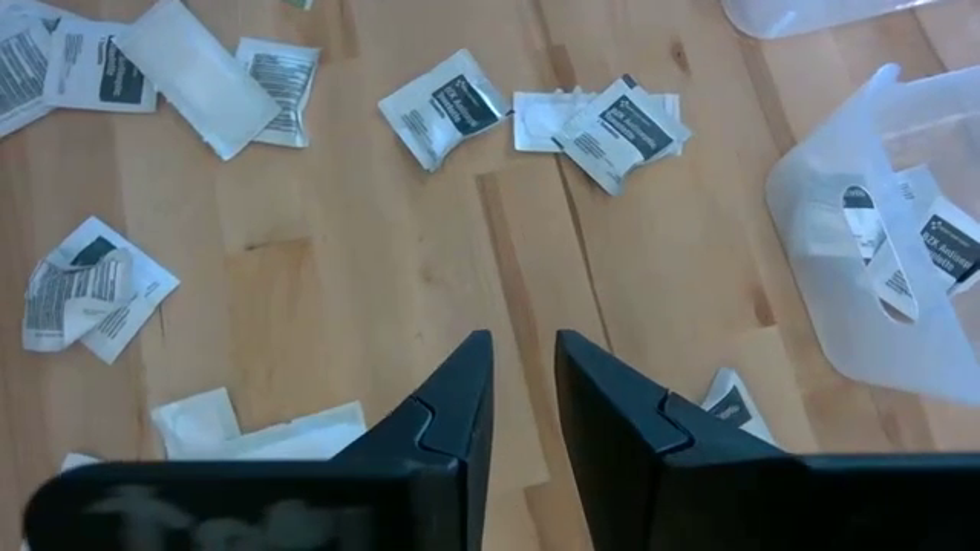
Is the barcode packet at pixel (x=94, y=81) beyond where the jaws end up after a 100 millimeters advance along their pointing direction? Yes.
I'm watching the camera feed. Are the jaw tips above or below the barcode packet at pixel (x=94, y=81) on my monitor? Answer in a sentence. In the picture, the jaw tips are below the barcode packet at pixel (x=94, y=81).
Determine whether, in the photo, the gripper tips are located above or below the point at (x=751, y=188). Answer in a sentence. In the photo, the gripper tips are below the point at (x=751, y=188).
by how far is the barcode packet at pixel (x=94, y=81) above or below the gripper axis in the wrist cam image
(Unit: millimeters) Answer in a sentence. According to the wrist camera, the barcode packet at pixel (x=94, y=81) sits relative to the claw's center line at 58 millimeters up.
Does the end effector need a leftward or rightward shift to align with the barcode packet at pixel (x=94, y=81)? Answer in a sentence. Relative to my fingers, the barcode packet at pixel (x=94, y=81) is on my left.
